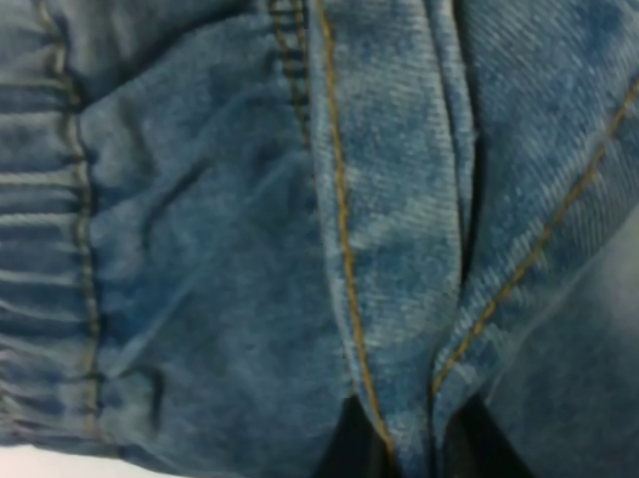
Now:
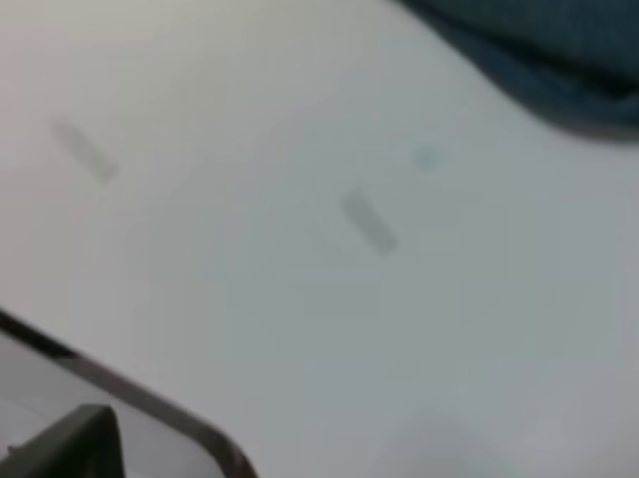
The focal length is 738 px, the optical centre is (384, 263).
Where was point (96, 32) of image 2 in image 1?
out of view
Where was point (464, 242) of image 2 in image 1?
out of view
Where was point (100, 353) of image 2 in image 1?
out of view
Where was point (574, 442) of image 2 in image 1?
out of view
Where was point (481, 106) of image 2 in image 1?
out of view
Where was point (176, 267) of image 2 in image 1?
out of view
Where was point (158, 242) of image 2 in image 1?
out of view
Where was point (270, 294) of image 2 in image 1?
out of view
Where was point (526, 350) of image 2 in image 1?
out of view
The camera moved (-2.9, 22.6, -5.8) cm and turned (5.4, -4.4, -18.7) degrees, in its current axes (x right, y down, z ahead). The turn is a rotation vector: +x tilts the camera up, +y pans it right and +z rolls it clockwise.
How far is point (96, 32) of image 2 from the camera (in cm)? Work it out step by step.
Same point in image 1: out of view, so can't triangulate
Depth by eye ≈ 30.2 cm
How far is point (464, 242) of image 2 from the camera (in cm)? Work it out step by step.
Same point in image 1: out of view, so can't triangulate
Depth by eye ≈ 32.9 cm
